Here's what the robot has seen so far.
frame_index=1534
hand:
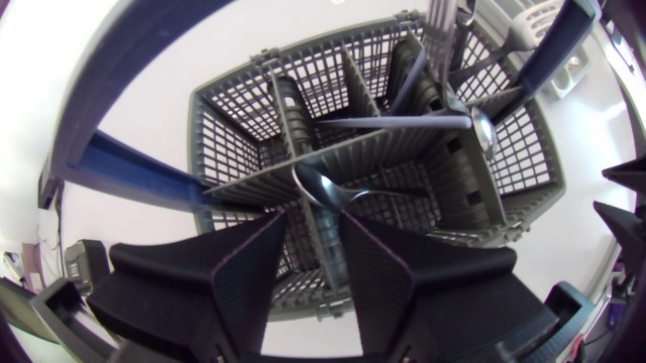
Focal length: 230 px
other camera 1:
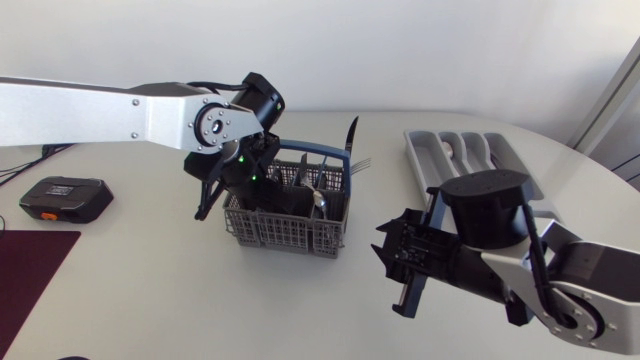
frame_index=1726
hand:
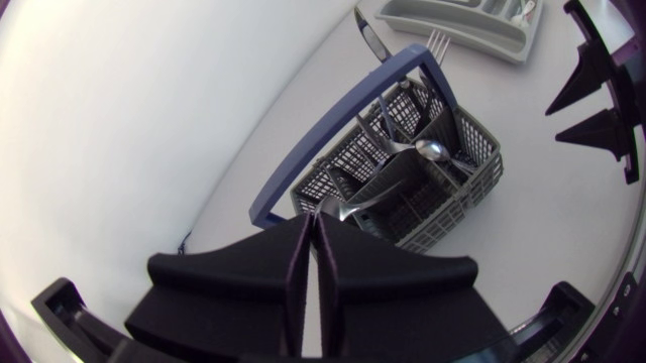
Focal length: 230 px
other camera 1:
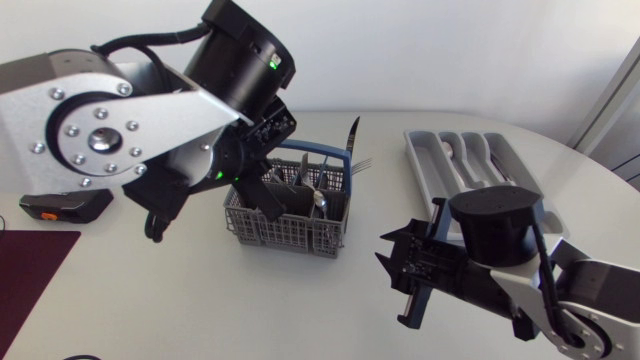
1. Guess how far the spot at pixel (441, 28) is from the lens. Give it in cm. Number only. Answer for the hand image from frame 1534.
6.2
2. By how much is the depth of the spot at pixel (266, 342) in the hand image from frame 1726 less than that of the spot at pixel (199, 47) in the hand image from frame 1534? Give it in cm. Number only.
29.3
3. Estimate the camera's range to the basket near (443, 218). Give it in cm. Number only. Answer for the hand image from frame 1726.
19.1
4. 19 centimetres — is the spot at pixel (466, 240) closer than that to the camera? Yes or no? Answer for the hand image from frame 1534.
yes
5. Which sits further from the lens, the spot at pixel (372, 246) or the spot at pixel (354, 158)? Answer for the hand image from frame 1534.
spot at pixel (354, 158)
